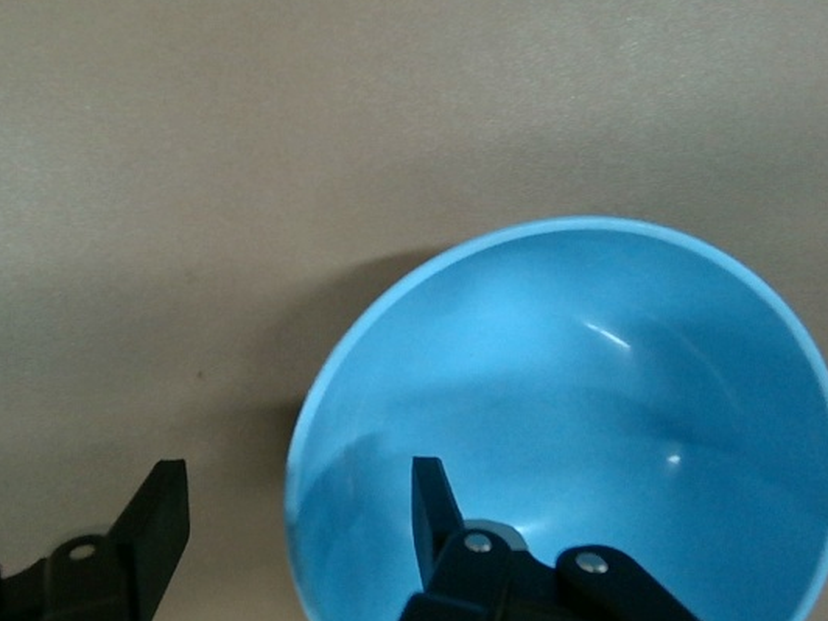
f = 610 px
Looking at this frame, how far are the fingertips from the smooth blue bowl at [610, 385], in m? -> 0.098 meters
